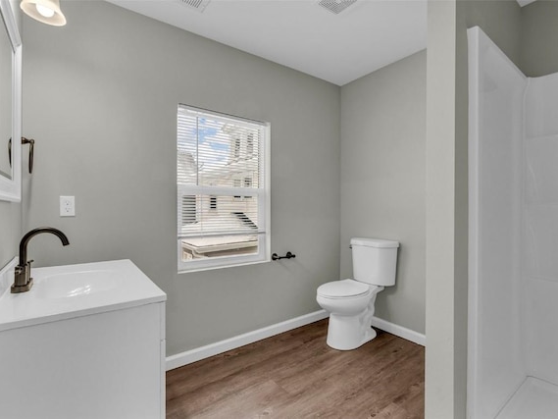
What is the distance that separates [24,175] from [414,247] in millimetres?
2677

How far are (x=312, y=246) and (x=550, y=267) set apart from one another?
1.70 m

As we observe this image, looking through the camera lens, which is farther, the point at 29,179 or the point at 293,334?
the point at 293,334

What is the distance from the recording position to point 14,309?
3.22 ft

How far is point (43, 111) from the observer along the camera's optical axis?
170cm

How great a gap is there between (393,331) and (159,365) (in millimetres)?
2168

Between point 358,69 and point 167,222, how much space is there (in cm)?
212

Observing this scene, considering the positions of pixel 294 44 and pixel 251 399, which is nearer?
pixel 251 399

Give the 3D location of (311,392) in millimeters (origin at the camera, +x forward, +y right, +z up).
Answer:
(1878, 195, -1103)

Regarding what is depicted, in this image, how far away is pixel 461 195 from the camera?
1.40m

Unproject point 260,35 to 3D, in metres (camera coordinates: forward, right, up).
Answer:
(2.29, -0.14, 1.28)

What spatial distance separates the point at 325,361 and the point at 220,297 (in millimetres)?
895

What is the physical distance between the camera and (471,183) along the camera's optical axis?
4.73 feet

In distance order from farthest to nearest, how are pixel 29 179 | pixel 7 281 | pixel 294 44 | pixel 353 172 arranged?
1. pixel 353 172
2. pixel 294 44
3. pixel 29 179
4. pixel 7 281

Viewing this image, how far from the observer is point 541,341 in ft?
6.20

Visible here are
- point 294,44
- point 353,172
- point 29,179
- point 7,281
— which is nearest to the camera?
point 7,281

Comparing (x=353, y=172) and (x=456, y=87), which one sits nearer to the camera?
(x=456, y=87)

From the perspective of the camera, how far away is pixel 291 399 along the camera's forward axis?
5.92 feet

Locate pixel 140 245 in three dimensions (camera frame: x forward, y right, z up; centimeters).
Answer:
(201, -90, -24)

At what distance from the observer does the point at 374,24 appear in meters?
2.15

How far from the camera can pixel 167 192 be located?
6.97 ft

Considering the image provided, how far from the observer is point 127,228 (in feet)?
6.45

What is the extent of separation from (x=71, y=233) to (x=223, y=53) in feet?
5.41
